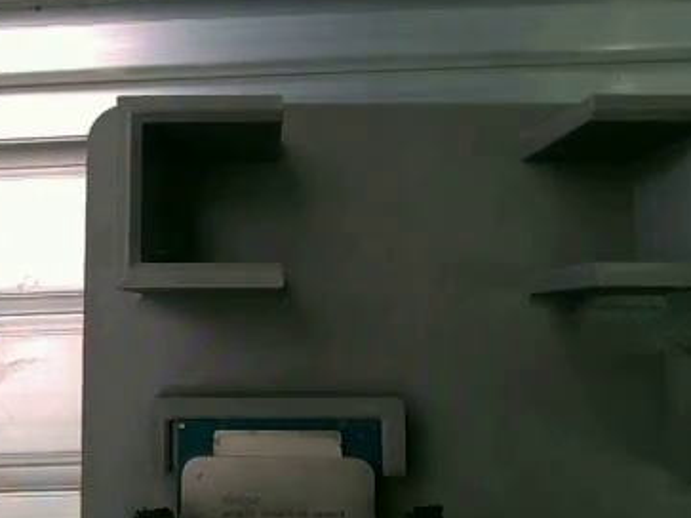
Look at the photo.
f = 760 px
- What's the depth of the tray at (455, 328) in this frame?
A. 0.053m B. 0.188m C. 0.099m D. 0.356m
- B. 0.188m
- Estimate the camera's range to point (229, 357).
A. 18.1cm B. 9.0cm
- A. 18.1cm
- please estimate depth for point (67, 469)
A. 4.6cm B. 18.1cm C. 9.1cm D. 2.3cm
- B. 18.1cm
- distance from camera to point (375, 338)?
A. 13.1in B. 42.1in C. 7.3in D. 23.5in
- C. 7.3in
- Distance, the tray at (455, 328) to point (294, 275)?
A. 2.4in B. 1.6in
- B. 1.6in
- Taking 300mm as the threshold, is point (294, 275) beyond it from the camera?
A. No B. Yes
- A. No
